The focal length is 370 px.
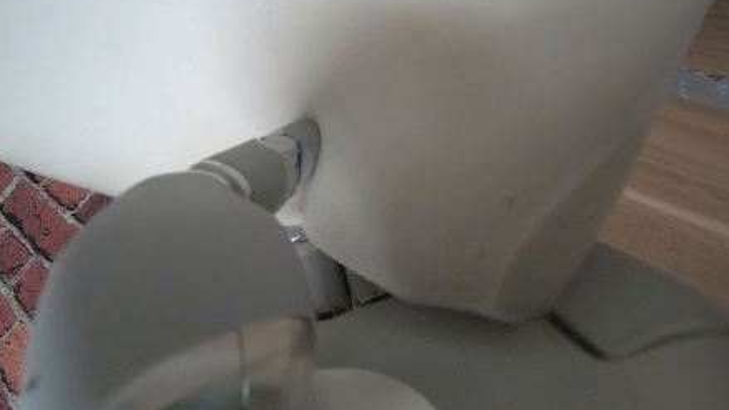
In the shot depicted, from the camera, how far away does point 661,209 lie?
0.962ft

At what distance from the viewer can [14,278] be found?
516 mm

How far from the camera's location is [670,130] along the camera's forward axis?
0.24m

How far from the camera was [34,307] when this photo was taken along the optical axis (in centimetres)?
49.5

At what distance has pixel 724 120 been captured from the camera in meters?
0.22

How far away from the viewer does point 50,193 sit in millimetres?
574

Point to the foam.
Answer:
[349,47]

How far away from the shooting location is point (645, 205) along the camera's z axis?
0.30 m
